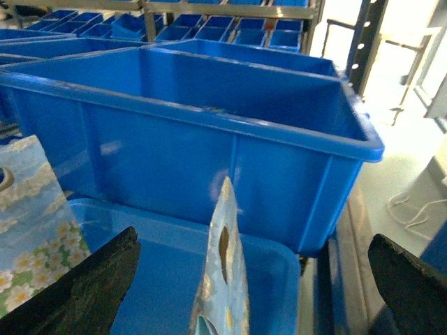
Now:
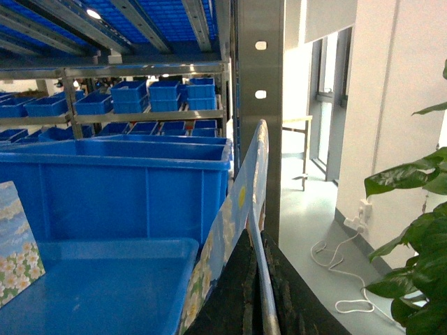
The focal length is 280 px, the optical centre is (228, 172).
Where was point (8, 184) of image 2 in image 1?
[28, 141]
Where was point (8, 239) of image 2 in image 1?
[34, 225]
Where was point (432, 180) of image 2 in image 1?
out of view
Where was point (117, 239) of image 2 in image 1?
[182, 222]
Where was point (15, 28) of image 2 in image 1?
out of view
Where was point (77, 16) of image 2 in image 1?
out of view
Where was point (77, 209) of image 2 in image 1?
[131, 172]
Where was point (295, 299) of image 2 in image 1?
on the gripper
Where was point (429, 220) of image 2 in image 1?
out of view
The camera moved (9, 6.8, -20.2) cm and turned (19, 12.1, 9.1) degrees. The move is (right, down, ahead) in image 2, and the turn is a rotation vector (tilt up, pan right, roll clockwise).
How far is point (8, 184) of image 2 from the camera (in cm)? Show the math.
In image 1: (28, 141)
Lens distortion: small
With the camera's turn undone = (28, 141) rotated by (-19, -12.1, -9.1) degrees = (-86, 285)
Parallax in y = 285 − 184 = 101 px
Pixels from centre = 285 − 172 = 113 px
Depth = (focal length × move down − pixels from centre × move ahead) ÷ parallax = (280 × 6.8 − 113 × (-20.2)) ÷ 101 = (1904 − (-2282.6)) ÷ 101 = 4186.6 ÷ 101 = 41.5 cm
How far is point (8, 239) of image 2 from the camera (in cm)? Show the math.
In image 1: (34, 225)
Lens distortion: small
With the camera's turn undone = (34, 225) rotated by (-19, -12.1, -9.1) degrees = (-94, 409)
Parallax in y = 409 − 239 = 170 px
Pixels from centre = 409 − 172 = 237 px
Depth = (focal length × move down − pixels from centre × move ahead) ÷ parallax = (280 × 6.8 − 237 × (-20.2)) ÷ 170 = (1904 − (-4787.4)) ÷ 170 = 6691.4 ÷ 170 = 39.4 cm
